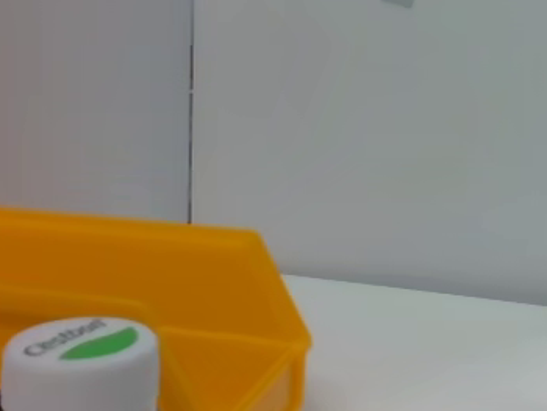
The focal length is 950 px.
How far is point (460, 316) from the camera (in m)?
0.778
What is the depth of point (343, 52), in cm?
86.0
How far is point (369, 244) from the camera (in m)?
0.878
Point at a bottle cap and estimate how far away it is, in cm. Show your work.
Position in the image: (80, 377)
Opposite edges: (2, 388), (158, 379)
Size in the image = √((158 - 2)² + (388 - 379)²) = 156 px
True size ≈ 3.1 cm
Distance from the camera = focal length × true size / size in the image = 950 × 3.1 / 156 = 18.9 cm
